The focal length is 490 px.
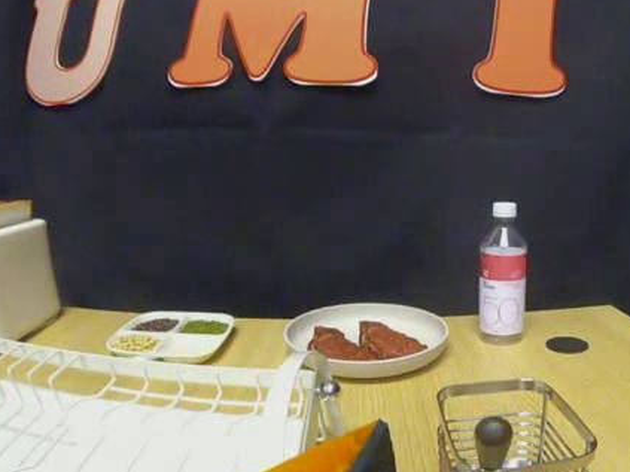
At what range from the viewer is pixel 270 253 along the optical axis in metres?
0.77

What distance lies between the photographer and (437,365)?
51.6 cm

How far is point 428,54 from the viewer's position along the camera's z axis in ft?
2.27

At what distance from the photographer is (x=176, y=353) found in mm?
547

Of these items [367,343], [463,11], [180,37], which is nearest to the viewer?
[367,343]

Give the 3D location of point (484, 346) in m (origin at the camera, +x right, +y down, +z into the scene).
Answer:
(0.200, 0.157, 0.556)

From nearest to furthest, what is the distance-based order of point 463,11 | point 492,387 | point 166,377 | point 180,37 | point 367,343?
point 492,387 → point 166,377 → point 367,343 → point 463,11 → point 180,37

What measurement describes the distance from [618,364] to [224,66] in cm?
73.8

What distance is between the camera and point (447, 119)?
27.60 inches

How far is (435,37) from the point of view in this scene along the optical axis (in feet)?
2.25

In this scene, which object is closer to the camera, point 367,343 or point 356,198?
point 367,343

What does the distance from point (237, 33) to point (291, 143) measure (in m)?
0.23

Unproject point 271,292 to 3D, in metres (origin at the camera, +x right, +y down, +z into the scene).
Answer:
(-0.072, 0.101, 0.779)

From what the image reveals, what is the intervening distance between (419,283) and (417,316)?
12.3 centimetres

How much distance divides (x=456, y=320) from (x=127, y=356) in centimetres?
45.3

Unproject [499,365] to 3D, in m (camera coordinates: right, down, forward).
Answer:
(0.195, 0.167, 0.493)

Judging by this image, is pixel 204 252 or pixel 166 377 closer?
pixel 166 377

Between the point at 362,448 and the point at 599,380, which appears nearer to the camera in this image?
the point at 362,448

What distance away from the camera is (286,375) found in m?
0.23

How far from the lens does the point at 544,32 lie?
0.66m

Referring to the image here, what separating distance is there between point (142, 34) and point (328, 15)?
0.34m

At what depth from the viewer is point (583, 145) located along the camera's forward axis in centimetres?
67.1

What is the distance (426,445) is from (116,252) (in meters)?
0.66
